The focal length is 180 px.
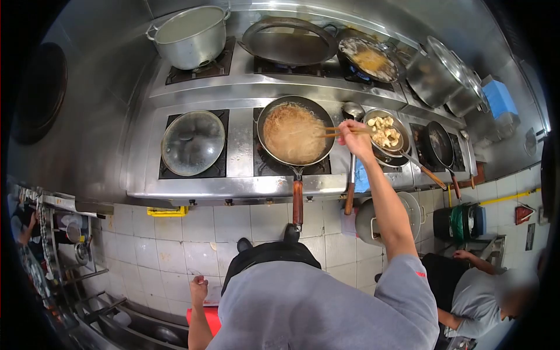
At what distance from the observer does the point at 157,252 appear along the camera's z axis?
1150 mm

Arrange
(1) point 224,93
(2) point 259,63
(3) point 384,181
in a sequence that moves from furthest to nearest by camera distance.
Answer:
(1) point 224,93
(2) point 259,63
(3) point 384,181

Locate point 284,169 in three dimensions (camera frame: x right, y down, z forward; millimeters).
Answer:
(10, -26, 664)

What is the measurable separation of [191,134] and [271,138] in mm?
323

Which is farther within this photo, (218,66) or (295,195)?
(218,66)

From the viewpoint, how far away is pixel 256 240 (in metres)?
1.324

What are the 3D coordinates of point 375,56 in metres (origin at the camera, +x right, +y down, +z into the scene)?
(0.472, -0.608, 0.665)

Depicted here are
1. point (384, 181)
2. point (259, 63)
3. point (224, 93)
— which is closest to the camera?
point (384, 181)

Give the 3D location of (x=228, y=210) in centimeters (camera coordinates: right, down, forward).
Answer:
(-42.2, 27.2, 136.3)

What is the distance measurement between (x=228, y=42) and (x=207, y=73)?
0.205 m

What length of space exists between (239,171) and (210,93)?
407mm

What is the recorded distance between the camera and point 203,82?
25.87 inches

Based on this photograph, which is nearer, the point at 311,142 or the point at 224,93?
the point at 311,142

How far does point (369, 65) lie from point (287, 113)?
0.469m

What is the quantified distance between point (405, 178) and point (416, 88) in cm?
53.3

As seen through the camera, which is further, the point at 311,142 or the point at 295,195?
the point at 311,142

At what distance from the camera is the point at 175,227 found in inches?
49.21

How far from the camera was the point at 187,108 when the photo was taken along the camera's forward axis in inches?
28.31

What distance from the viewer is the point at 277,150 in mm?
648

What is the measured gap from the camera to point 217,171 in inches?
25.19

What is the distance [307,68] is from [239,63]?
30.2 cm

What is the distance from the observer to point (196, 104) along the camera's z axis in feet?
2.373

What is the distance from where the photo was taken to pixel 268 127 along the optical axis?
65.8 cm
